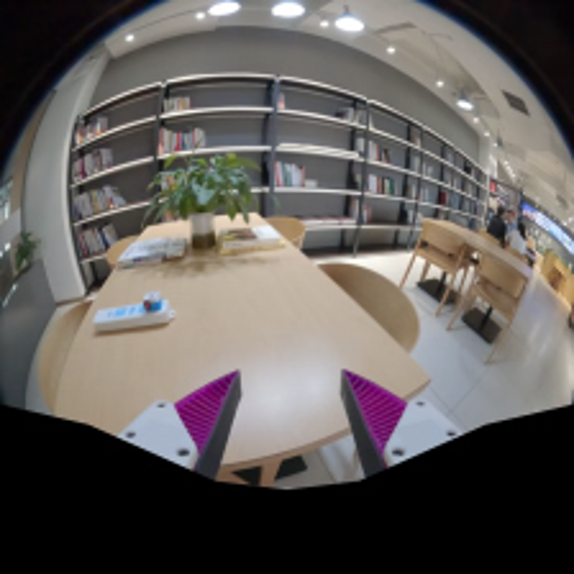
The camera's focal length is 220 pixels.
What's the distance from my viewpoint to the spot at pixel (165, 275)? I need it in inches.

23.3

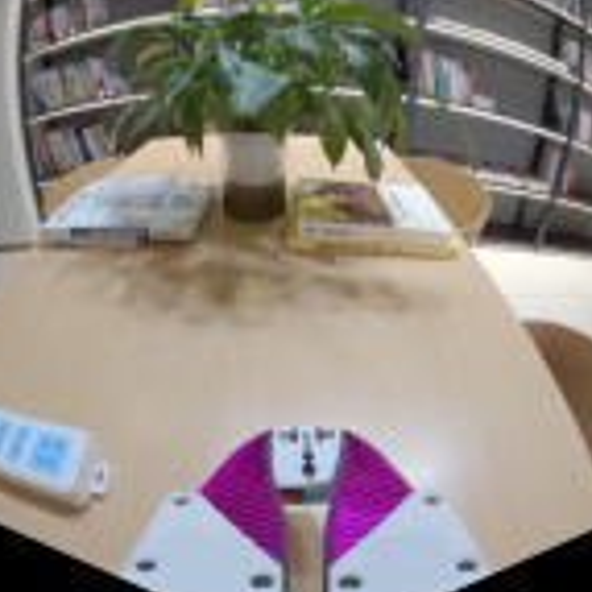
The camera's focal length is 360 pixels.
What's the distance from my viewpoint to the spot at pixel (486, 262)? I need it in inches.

73.9

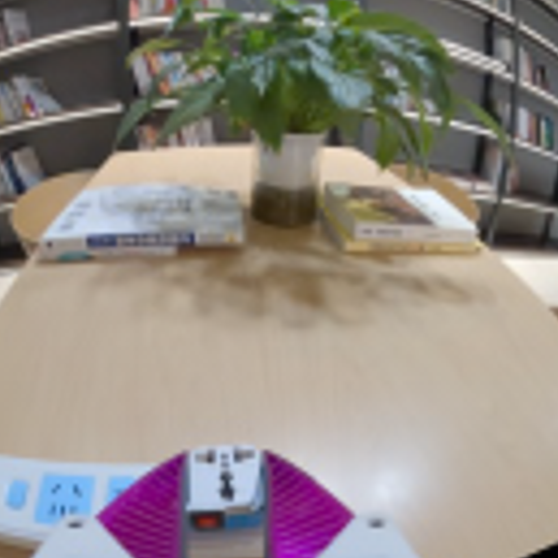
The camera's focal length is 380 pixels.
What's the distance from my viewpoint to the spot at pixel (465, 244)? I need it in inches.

19.7

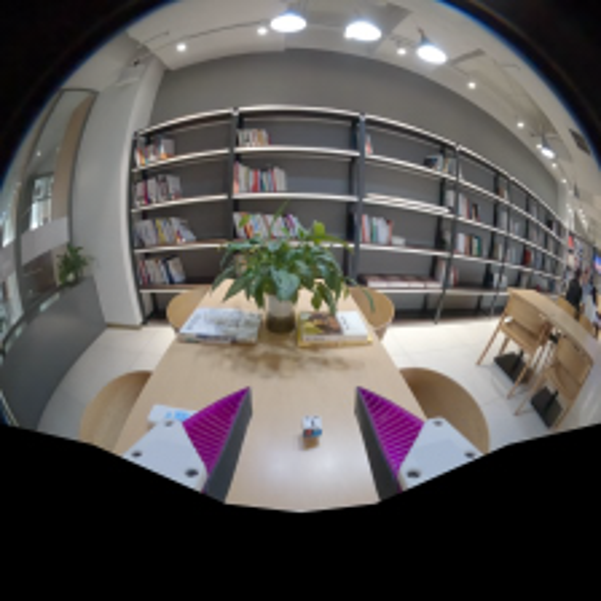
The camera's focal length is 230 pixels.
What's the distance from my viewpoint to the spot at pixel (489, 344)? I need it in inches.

60.1

